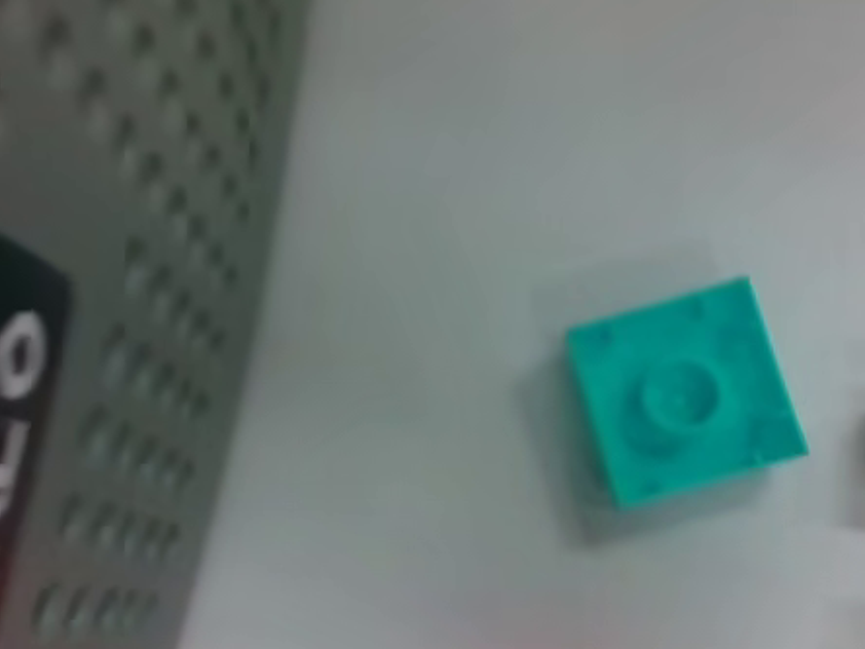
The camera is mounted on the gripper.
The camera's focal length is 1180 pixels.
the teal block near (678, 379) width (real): 3.2 cm
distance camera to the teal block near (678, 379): 20.1 cm
